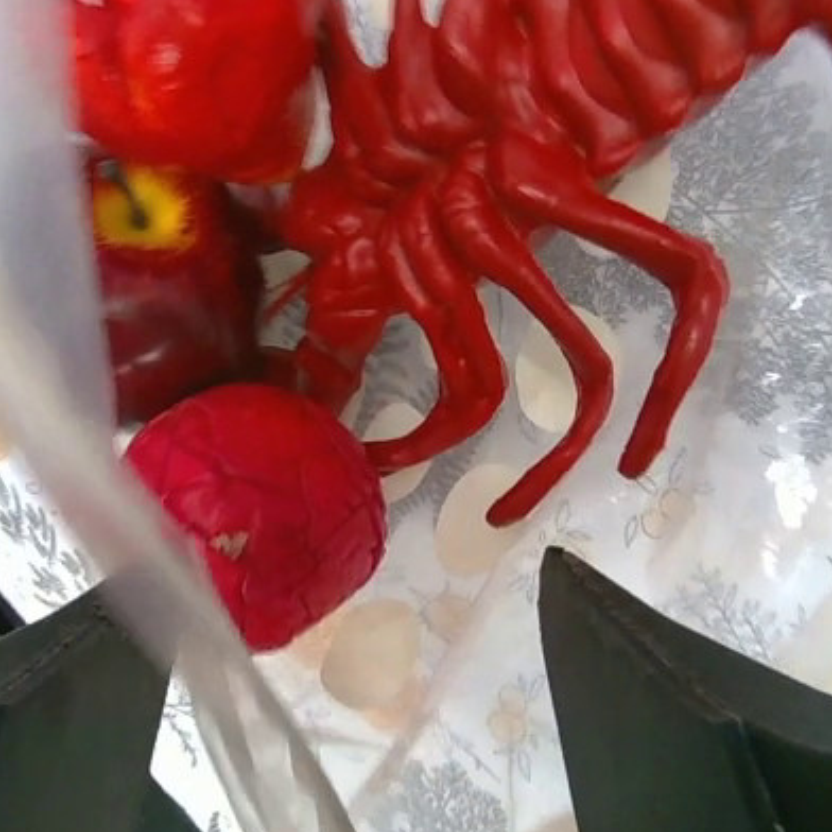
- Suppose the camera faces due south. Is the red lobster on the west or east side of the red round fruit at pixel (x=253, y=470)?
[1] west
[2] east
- [1] west
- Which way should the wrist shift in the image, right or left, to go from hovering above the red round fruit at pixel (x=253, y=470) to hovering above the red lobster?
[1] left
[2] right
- [2] right
